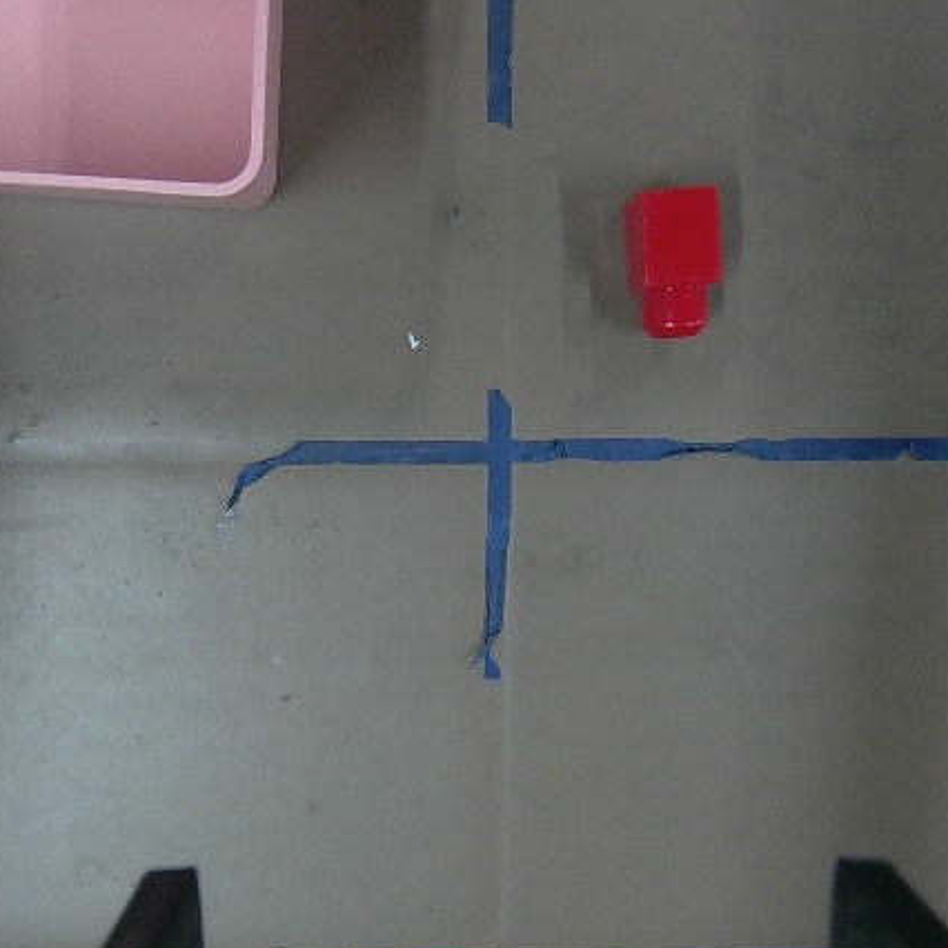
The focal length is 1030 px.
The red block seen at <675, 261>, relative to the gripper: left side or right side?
Right

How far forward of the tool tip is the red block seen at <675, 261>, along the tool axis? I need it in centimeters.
26.0 centimeters

